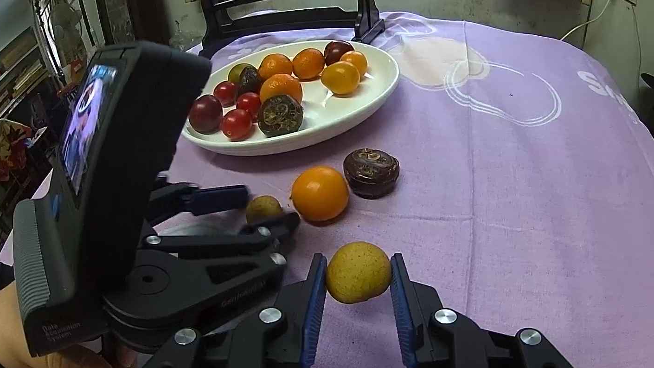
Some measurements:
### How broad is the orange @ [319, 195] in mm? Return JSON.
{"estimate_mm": 38}

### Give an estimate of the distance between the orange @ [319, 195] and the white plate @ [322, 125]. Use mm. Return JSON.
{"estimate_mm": 62}

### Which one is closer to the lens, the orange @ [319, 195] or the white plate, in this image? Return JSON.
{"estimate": "orange"}

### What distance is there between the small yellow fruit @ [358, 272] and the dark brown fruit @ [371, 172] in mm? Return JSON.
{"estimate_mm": 107}

